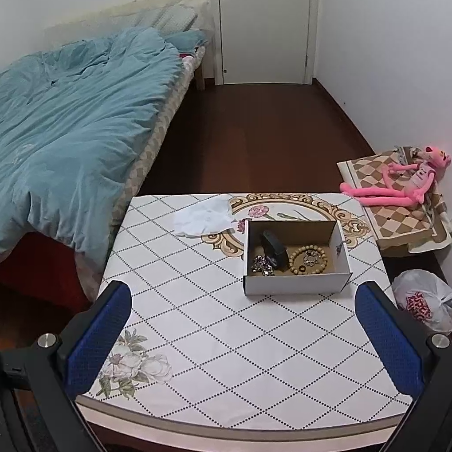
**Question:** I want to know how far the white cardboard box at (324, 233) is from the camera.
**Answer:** 20.2 in

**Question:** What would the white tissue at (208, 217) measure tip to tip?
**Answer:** 5.1 in

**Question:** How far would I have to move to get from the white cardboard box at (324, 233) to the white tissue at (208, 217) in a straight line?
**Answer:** 9.7 in

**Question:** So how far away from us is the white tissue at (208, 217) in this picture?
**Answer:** 23.1 in

